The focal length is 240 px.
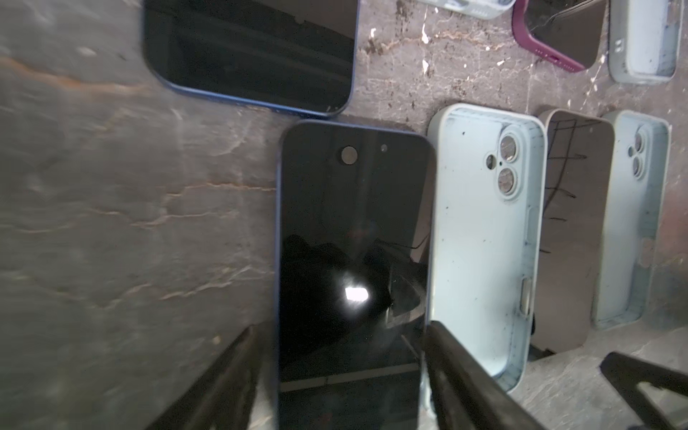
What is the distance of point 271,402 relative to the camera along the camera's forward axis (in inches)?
4.01

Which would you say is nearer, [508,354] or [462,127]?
[462,127]

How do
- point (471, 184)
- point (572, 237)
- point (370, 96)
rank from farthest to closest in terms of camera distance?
1. point (572, 237)
2. point (471, 184)
3. point (370, 96)

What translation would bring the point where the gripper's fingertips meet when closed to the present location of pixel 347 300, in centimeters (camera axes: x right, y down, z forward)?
(0.2, -1.3, 0.9)

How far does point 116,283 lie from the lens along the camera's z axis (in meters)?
0.08

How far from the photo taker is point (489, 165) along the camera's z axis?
138 mm

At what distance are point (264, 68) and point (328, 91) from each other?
0.080 ft

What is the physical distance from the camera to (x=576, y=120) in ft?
0.49

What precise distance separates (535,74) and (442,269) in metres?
0.13

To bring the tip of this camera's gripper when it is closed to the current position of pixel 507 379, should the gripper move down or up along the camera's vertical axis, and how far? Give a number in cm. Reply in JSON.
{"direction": "down", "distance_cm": 5.0}

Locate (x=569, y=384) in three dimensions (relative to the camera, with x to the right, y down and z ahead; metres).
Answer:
(0.169, 0.126, 0.181)

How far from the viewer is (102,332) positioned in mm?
80

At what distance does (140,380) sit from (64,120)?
0.08 meters

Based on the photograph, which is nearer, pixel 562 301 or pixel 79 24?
pixel 79 24

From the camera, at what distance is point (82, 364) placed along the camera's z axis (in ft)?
0.26

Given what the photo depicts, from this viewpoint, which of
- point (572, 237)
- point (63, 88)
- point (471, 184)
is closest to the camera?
point (63, 88)

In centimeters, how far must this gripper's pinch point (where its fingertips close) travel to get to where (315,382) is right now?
2.3

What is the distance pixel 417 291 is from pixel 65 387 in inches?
5.12

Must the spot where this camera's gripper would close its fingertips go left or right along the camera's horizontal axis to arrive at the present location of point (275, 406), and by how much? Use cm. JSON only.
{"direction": "left", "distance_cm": 2.7}

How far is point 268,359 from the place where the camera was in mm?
100

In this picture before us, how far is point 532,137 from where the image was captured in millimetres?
139

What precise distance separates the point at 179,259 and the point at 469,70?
0.521 feet

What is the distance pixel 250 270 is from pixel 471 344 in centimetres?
13.1

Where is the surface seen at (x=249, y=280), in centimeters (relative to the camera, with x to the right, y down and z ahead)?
(-3.7, 2.8, 9.5)

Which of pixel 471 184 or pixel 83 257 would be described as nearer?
pixel 83 257

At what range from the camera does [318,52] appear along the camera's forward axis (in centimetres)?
9.5

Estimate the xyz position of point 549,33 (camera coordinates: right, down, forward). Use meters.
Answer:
(0.120, -0.093, 0.140)
